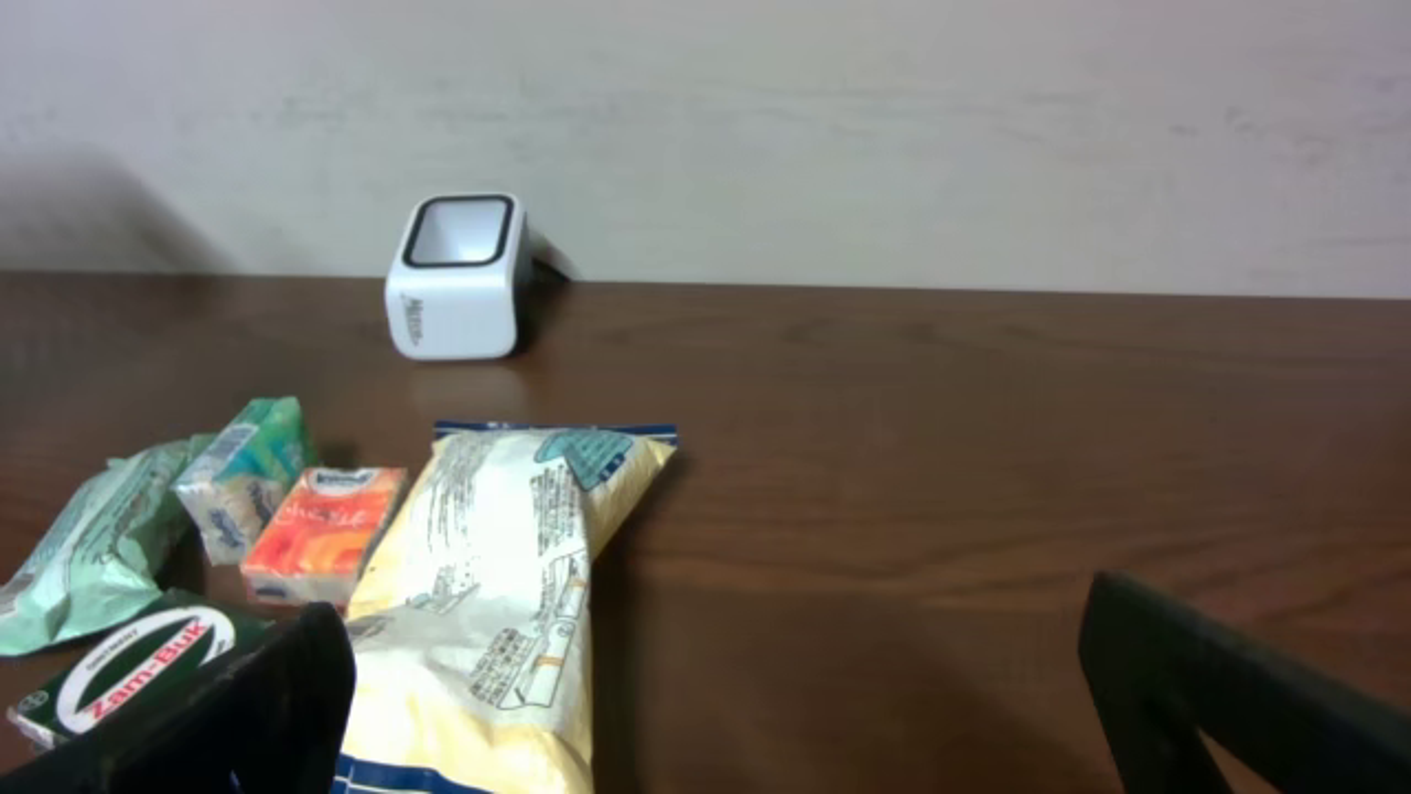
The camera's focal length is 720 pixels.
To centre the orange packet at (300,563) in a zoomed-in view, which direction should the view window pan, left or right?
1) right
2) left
2) left

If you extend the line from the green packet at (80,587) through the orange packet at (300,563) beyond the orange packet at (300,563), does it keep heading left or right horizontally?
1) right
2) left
1) right

